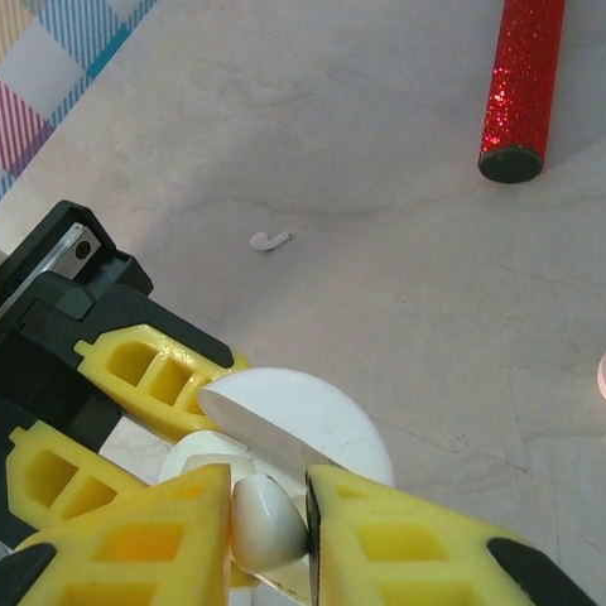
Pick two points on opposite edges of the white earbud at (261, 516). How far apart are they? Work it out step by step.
Physical size ≈ 1.5 cm
Endpoints: (249, 476), (277, 567)
Size in pixels = √((277 − 249)² + (567 − 476)²) = 95 px
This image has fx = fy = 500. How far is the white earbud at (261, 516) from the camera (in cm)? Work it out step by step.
Distance = focal length × physical size / size in pixels = 500 × 1.5 / 95 = 7.9 cm
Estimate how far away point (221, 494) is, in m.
0.077
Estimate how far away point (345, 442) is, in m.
0.097
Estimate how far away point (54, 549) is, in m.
0.062
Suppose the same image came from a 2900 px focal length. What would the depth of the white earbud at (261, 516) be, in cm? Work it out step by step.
Distance = focal length × physical size / size in pixels = 2900 × 1.5 / 95 = 45.8 cm
